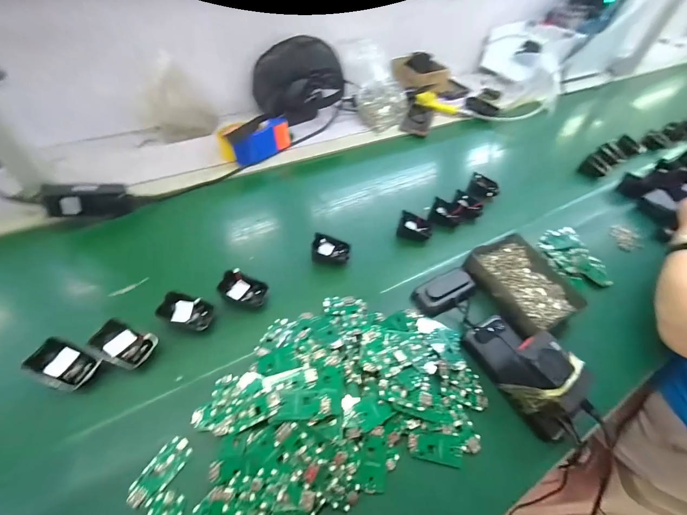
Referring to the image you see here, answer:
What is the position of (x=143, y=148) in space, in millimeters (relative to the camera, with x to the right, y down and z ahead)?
(-483, -263, 732)

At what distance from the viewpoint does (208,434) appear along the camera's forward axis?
350 millimetres

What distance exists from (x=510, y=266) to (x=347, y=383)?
1.184 feet

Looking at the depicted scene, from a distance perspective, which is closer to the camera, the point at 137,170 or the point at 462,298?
the point at 462,298

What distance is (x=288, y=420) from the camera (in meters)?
0.34

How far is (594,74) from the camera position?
4.138ft

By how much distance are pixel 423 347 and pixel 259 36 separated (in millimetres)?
1090

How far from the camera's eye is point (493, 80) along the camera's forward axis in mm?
1137

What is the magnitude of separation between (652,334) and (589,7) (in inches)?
48.46

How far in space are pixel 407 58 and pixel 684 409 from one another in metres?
1.06

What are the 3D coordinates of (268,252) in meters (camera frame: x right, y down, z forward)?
(-0.255, -0.017, 1.035)

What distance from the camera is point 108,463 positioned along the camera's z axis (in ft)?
1.24

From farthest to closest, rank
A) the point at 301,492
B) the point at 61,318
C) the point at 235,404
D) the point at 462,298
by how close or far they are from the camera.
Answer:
the point at 61,318
the point at 462,298
the point at 235,404
the point at 301,492

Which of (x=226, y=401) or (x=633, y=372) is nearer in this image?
(x=226, y=401)

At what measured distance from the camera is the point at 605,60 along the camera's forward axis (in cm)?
121.5

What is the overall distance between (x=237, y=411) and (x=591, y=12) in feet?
5.30

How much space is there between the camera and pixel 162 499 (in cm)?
31.2

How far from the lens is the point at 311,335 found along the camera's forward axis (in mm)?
420

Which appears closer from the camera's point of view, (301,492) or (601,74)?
(301,492)

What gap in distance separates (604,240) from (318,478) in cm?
72.6

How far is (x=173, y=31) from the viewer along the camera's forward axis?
82.0cm

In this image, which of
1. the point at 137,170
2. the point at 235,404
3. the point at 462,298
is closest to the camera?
the point at 235,404

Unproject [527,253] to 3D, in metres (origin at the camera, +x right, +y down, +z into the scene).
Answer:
(0.320, -0.007, 0.528)
